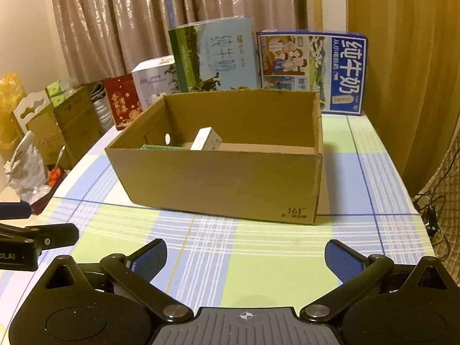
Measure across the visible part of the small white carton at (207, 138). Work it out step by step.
Real span ≈ 5.0 cm
Opposite edges: (194, 138), (221, 138)
Span in the image = 221 - 194 = 27 px
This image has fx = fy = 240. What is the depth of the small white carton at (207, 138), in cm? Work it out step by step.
Distance from the camera = focal length · real span / span in the image = 240 · 5.0 / 27 = 44.4 cm
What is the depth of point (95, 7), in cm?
109.4
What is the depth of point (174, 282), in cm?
30.3
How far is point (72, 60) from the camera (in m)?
1.381
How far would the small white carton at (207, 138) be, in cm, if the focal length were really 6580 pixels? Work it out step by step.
Distance from the camera = focal length · real span / span in the image = 6580 · 5.0 / 27 = 1218.5 cm
